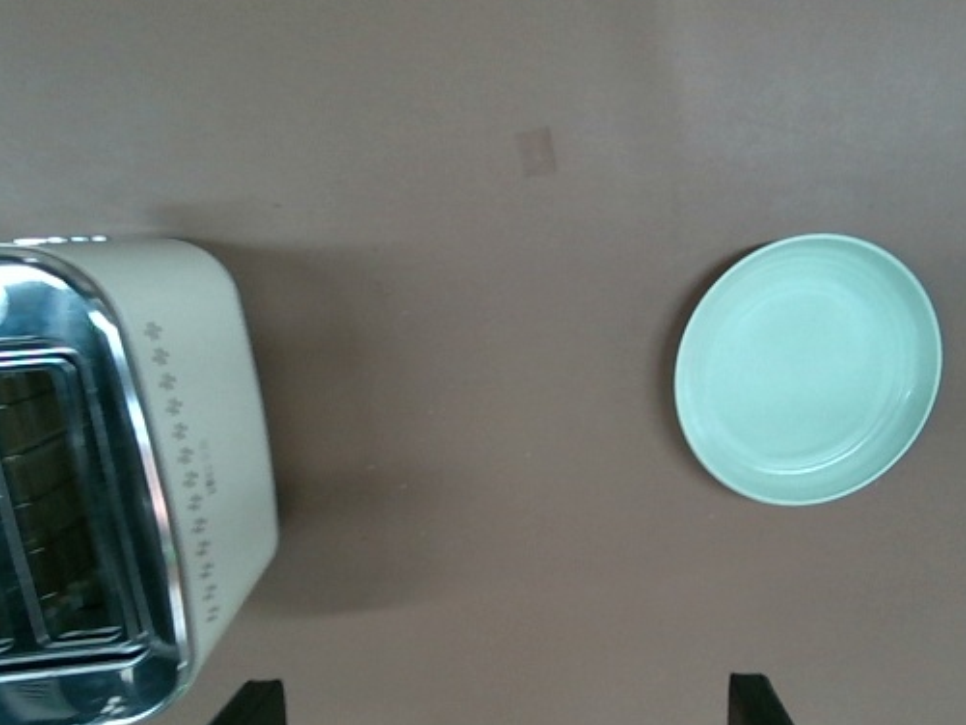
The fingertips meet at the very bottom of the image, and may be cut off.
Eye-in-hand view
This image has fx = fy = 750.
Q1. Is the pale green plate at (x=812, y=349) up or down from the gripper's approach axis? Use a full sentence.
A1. In the gripper's frame, the vertical direction toward the pale green plate at (x=812, y=349) is up.

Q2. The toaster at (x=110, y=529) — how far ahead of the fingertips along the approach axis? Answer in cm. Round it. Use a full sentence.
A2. Moving straight along its axis, the tool tip reaches the level of the toaster at (x=110, y=529) after 19 centimeters.

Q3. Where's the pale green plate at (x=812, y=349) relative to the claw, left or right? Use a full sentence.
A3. Relative to the gripper, the pale green plate at (x=812, y=349) is on the right.

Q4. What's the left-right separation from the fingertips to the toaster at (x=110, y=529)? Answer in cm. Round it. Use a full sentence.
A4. For the fingers to line up with the toaster at (x=110, y=529), the hand should shift 21 centimeters to the left.

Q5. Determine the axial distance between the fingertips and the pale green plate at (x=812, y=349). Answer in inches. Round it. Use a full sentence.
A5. The approach-axis offset between the TCP and the pale green plate at (x=812, y=349) is 15 inches.

